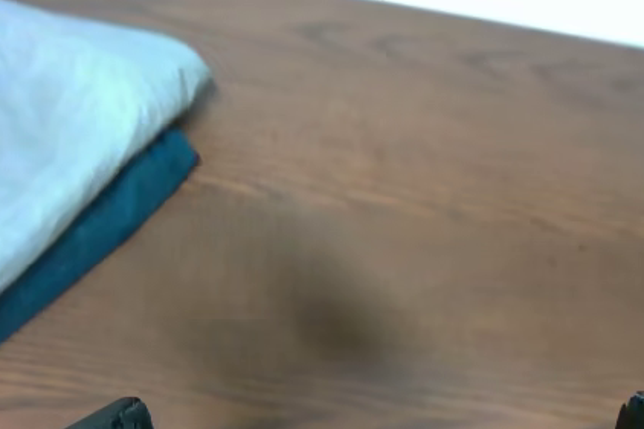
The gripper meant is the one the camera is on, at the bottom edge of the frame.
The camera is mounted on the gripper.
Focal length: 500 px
The approach depth from the fingertips to the navy garment seen at 147,182 is about 0.30 metres.
In the left-right direction, the navy garment seen at 147,182 is displaced from the claw by 0.19 metres to the left.
